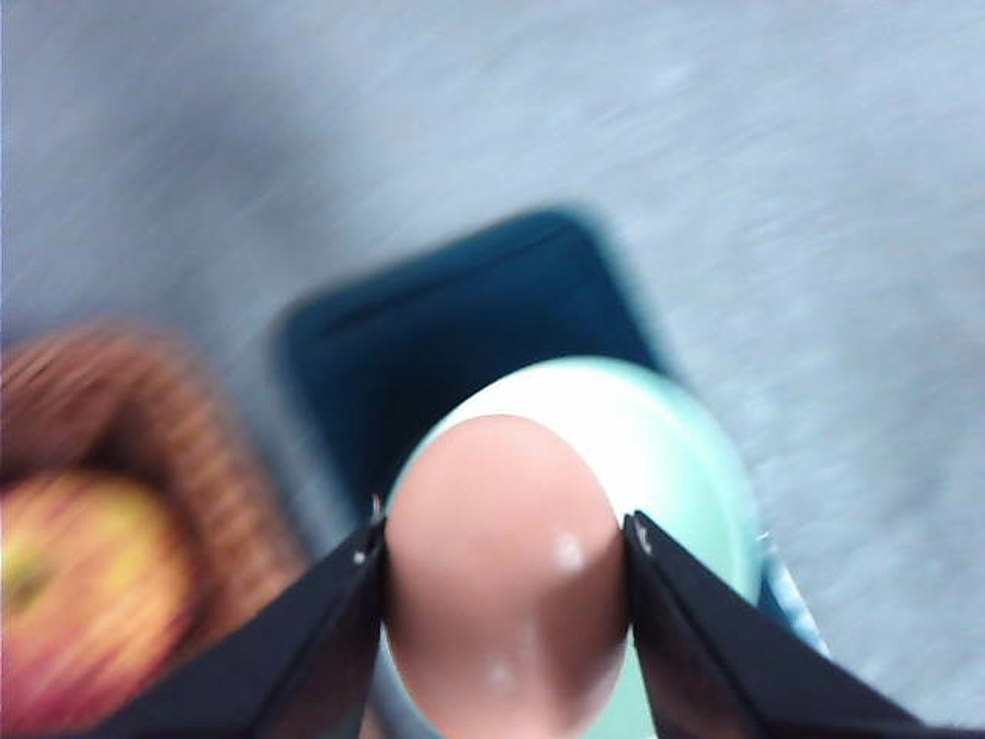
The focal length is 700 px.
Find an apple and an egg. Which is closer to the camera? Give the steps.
Apple: pixel (97, 558), depth ≈ 19.7 cm
Egg: pixel (508, 611), depth ≈ 10.2 cm
Comparison: 10.2 < 19.7
Answer: egg
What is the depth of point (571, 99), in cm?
36.5
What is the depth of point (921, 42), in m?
0.436
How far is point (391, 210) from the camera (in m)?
0.327
